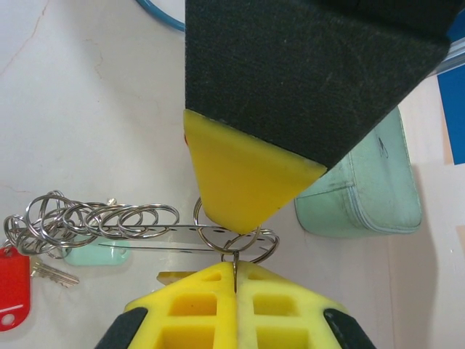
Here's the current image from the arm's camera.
What is the two-direction offset between the gripper axis and the red-tagged key at x=15, y=276? Left: 0.136 m and down: 0.064 m
Which side would I find the mint green case at x=367, y=196 on relative to my fingers, left or right? Right
What is the distance between the camera and the red-tagged key at x=15, y=276? 0.176 m
Estimate how much forward motion is left before the fingertips draw level with the mint green case at x=367, y=196. 0.232 m
